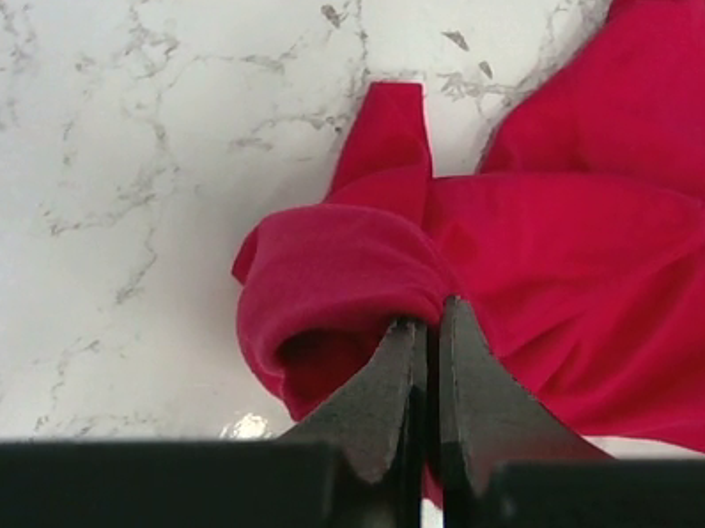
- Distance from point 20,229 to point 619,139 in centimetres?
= 26.5
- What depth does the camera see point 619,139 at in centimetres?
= 33.5
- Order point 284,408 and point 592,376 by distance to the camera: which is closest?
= point 284,408
